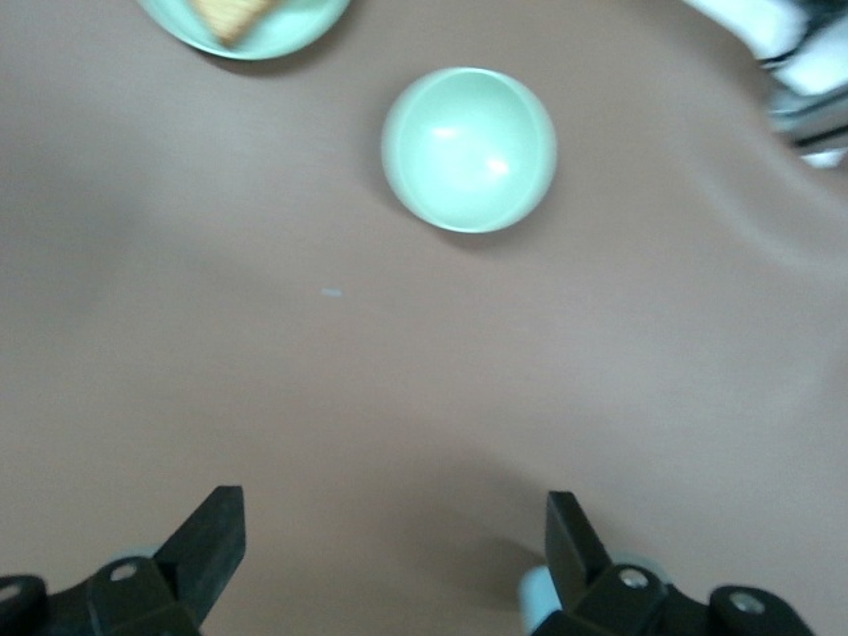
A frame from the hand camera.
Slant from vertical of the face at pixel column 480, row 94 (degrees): 41
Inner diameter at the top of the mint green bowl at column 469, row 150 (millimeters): 127
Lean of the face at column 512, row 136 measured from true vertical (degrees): 54
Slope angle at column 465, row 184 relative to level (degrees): 5
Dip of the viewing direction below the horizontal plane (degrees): 85
